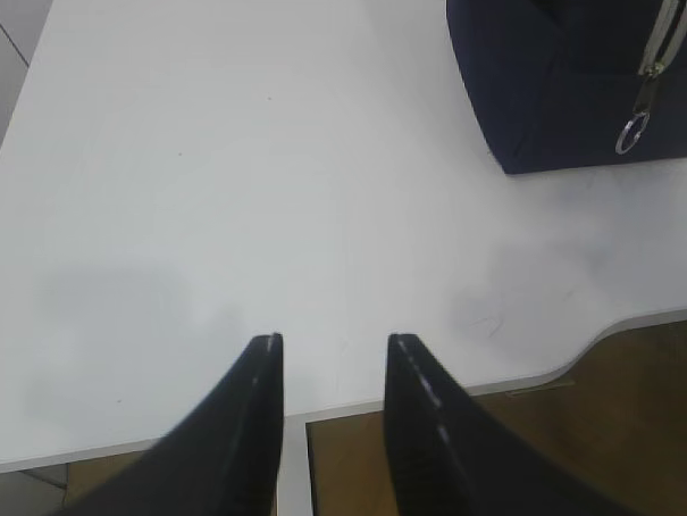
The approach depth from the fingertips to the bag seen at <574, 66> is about 228 millimeters.
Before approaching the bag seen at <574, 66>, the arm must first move 136 millimeters right and 47 millimeters up.
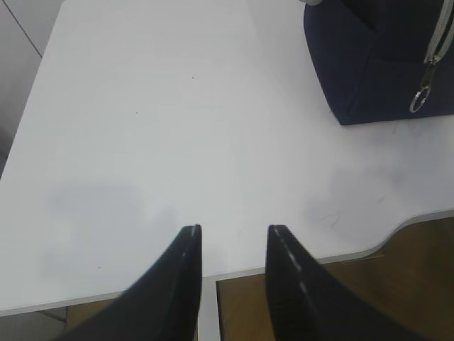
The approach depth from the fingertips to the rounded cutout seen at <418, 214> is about 196 millimeters.
